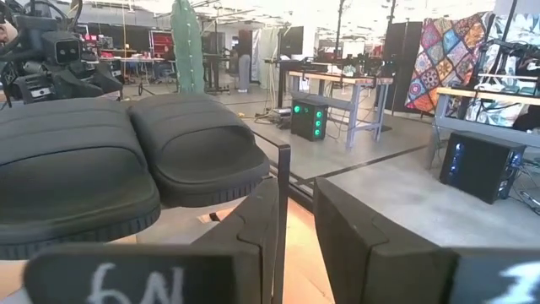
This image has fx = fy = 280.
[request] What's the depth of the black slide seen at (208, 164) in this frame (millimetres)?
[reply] I'd estimate 193 mm.
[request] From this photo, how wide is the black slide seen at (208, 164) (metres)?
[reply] I'd put it at 0.076 m.
